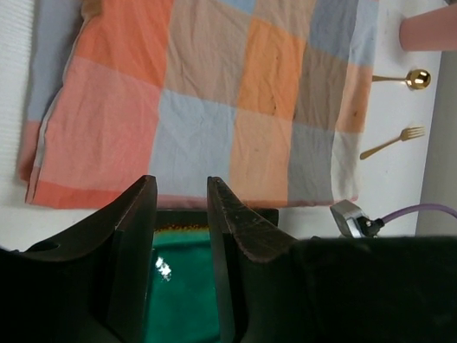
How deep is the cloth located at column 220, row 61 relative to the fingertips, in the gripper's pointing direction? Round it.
Approximately 0.22 m.
